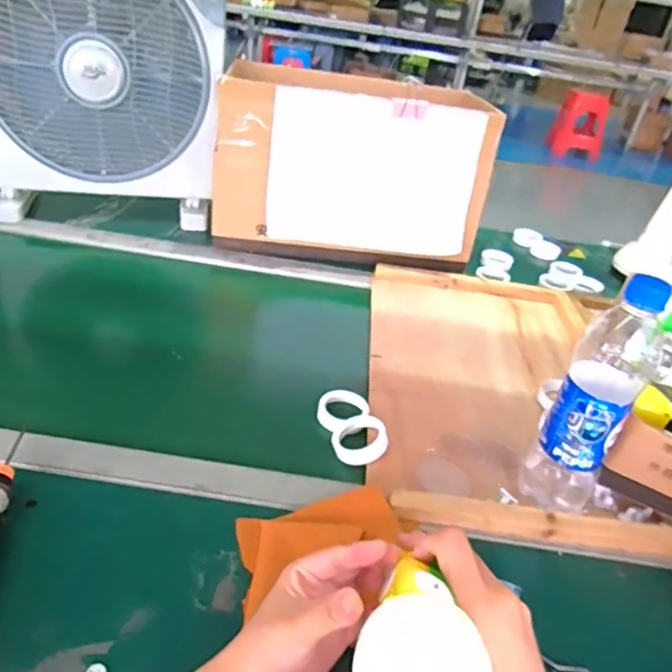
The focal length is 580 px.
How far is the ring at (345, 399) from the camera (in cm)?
62.3
